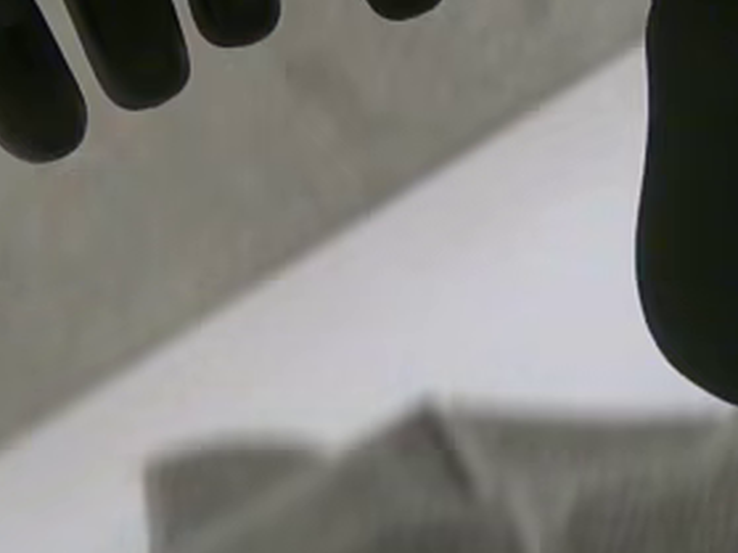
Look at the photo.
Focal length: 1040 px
Distance from camera to the surface at (83, 345): does it exceed 2 meters?
(A) No
(B) Yes
A
Distance from camera to the surface at (244, 175): does it exceed 0.5 meters?
(A) Yes
(B) No
A
Distance from camera to the surface at (628, 215): does it exceed 0.87 meters?
(A) Yes
(B) No
B
Distance from camera to the surface at (210, 56): does it exceed 2 meters?
(A) No
(B) Yes
A
